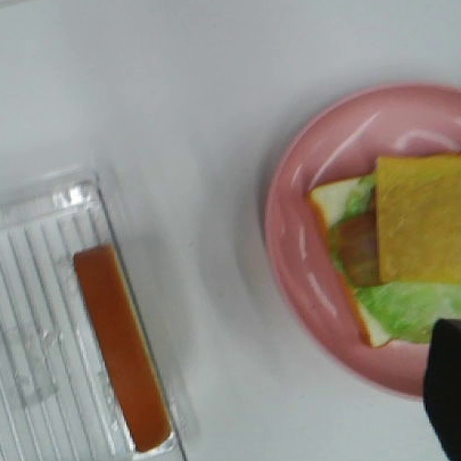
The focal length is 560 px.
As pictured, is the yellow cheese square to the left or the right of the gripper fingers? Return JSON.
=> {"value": "right"}
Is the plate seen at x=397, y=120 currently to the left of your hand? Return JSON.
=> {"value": false}
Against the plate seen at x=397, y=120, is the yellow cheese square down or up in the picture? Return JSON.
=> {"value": "down"}
